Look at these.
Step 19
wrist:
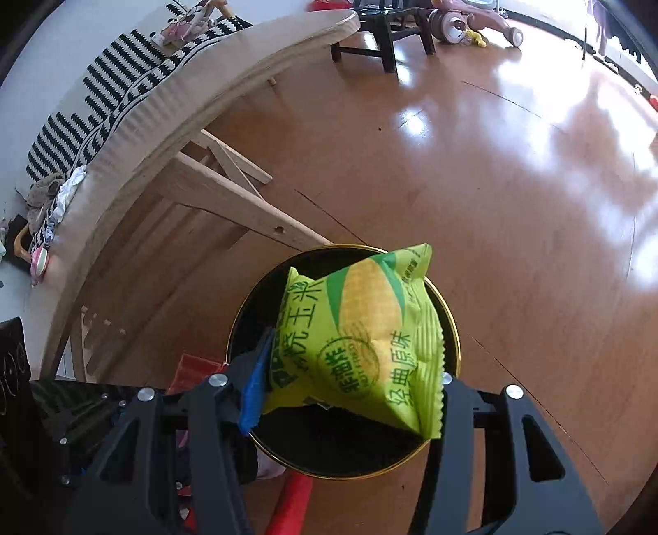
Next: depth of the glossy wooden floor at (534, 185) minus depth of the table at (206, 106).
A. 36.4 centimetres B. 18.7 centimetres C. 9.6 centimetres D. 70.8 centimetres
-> A. 36.4 centimetres
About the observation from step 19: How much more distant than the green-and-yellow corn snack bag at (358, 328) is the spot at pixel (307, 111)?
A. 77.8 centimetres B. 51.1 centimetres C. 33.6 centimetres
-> A. 77.8 centimetres
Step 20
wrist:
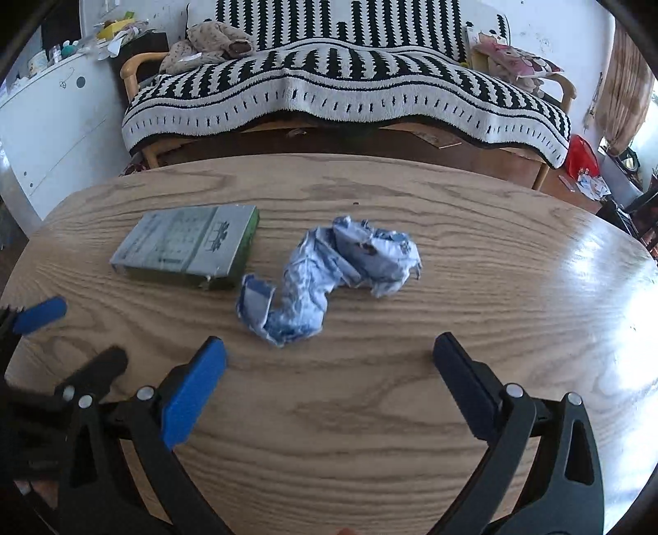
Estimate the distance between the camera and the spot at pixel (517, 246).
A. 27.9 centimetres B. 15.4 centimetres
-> B. 15.4 centimetres
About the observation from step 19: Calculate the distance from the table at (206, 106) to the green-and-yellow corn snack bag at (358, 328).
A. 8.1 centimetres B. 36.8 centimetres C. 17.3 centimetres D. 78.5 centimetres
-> C. 17.3 centimetres
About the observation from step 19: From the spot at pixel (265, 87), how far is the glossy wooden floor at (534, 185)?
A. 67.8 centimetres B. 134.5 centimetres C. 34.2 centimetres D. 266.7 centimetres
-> B. 134.5 centimetres
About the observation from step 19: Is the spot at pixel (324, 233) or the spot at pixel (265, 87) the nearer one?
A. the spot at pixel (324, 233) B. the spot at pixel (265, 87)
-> A. the spot at pixel (324, 233)
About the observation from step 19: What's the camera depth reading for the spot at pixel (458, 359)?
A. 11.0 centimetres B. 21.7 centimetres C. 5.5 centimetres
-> B. 21.7 centimetres
